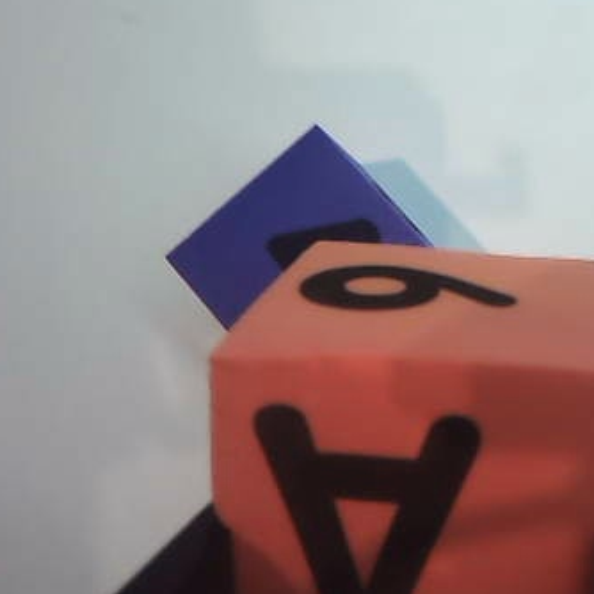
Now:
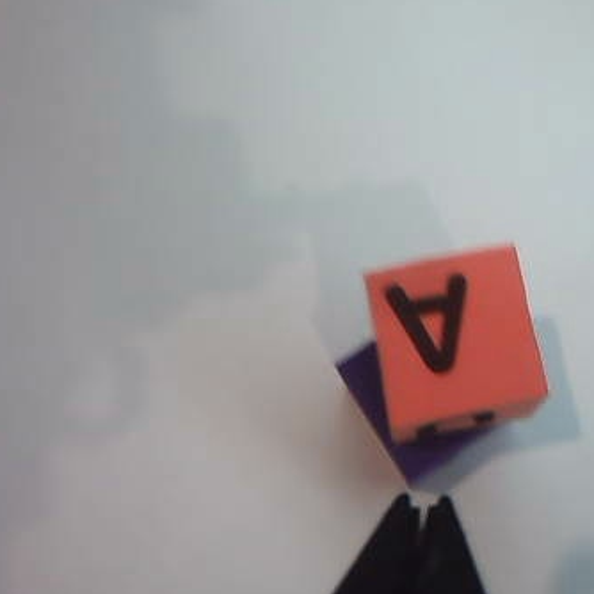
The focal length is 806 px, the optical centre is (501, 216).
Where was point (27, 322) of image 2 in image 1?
out of view
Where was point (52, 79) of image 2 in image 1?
out of view
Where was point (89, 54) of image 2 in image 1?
out of view
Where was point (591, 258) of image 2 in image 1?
[565, 39]
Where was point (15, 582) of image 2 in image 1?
out of view
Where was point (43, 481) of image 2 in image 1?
out of view
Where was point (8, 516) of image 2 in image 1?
out of view
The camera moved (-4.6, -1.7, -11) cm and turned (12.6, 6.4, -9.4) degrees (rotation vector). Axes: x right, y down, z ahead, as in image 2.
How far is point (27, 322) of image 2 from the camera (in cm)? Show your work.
Match in image 1: out of view, so can't triangulate
Estimated depth ≈ 33.9 cm
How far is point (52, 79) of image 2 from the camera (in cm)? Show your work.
Match in image 1: out of view, so can't triangulate
Estimated depth ≈ 37.4 cm
